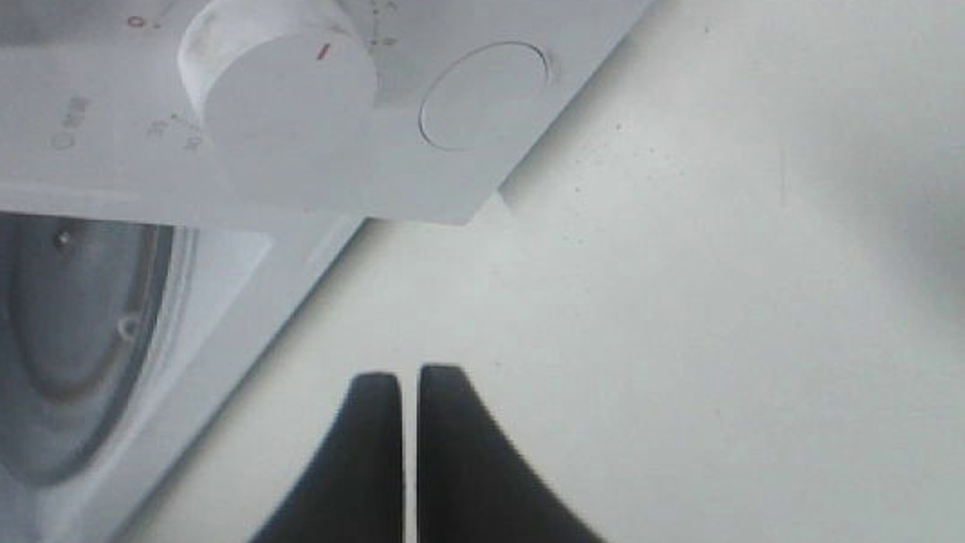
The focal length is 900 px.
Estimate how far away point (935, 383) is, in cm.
18.2
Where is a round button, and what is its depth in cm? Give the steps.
Pixel: (486, 96)
Endpoints: (422, 132), (543, 61)
Size in the image = √((543 − 422)² + (132 − 61)²) = 140 px
Real size ≈ 3.5 cm
Depth = focal length × real size ÷ size in the image = 900 × 3.5 ÷ 140 = 22.5 cm
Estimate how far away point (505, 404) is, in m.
0.268
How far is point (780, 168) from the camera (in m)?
0.212
